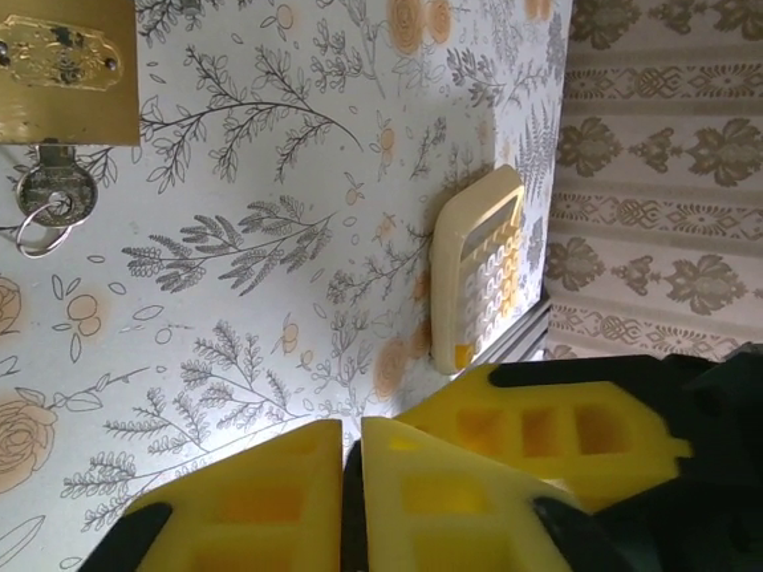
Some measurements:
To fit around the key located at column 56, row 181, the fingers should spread 0.7 in.
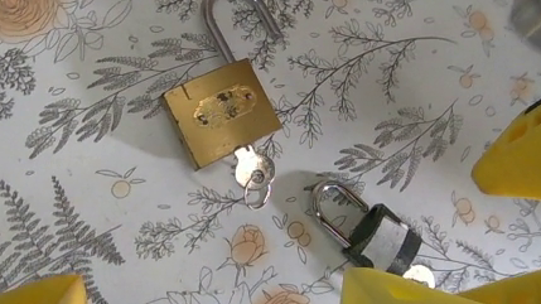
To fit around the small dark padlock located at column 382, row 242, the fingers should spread 1.1 in.
